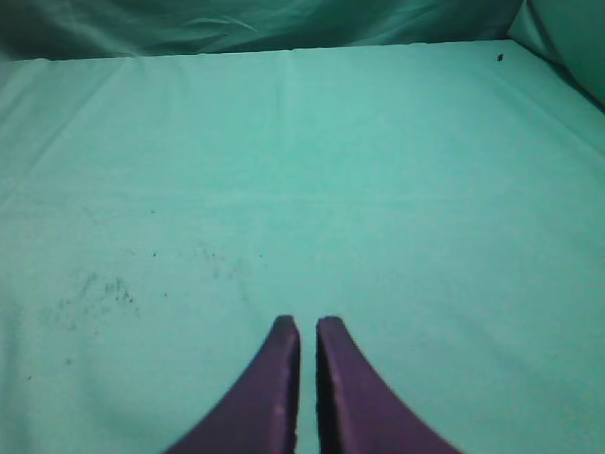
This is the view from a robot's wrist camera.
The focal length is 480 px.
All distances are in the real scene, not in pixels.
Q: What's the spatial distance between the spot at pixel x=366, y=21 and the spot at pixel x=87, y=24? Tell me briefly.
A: 15.4 inches or so.
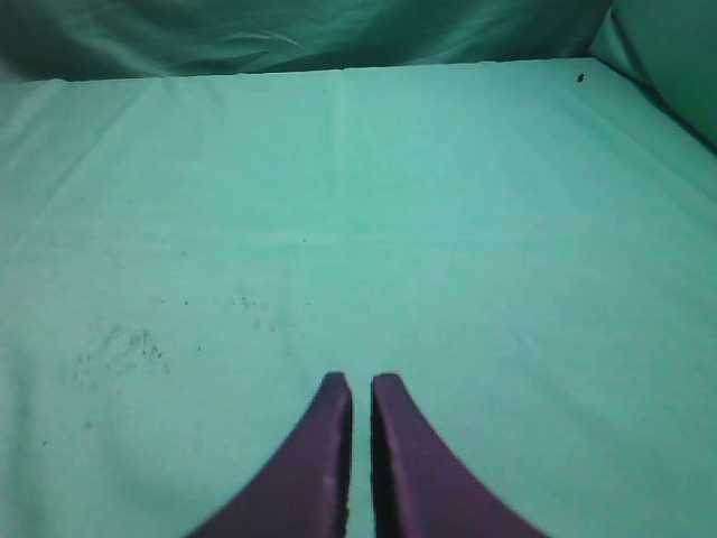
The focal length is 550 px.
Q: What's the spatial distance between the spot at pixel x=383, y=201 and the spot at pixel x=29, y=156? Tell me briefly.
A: 13.8 inches or so.
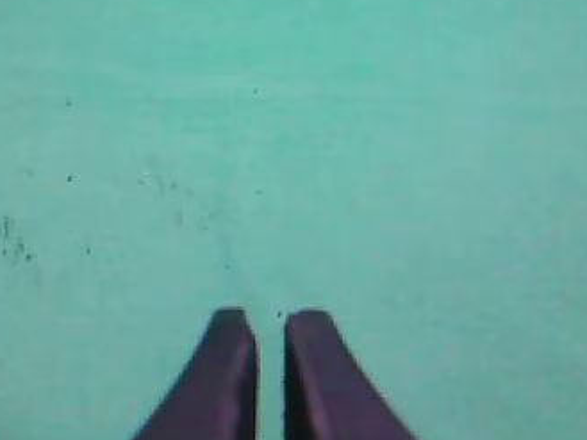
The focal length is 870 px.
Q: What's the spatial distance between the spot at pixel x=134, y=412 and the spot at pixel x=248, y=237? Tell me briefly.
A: 3.1 inches or so.
